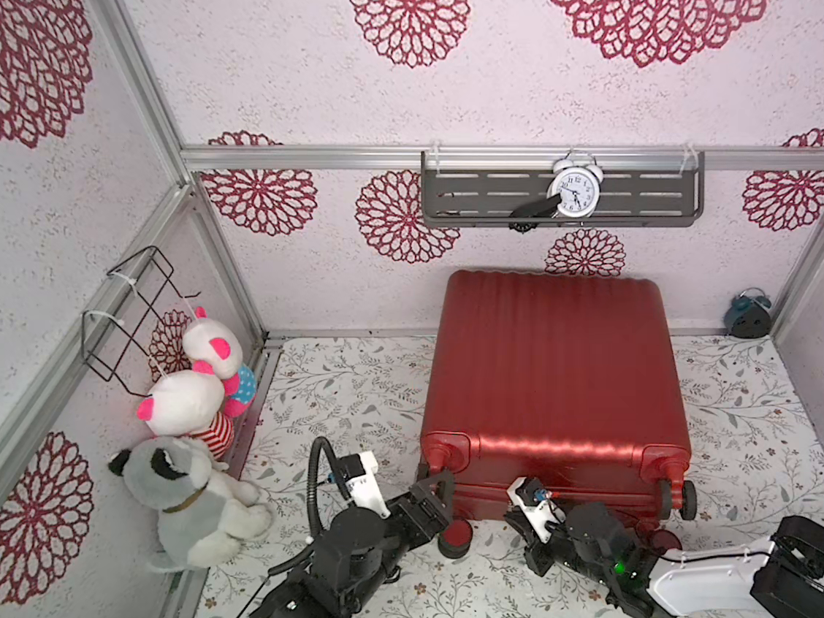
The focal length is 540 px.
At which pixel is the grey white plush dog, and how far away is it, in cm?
(198, 501), 84.5 cm
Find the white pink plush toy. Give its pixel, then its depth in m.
(214, 348), 0.937 m
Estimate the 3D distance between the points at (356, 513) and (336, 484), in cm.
8.5
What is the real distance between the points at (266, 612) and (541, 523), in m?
0.364
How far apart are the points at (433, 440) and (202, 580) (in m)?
0.474
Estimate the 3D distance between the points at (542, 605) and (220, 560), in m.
0.523
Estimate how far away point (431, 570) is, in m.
0.896
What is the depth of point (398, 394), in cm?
112.9
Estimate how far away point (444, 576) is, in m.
0.887
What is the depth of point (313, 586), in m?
0.593
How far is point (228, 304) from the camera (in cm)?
117.3
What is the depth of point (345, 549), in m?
0.549
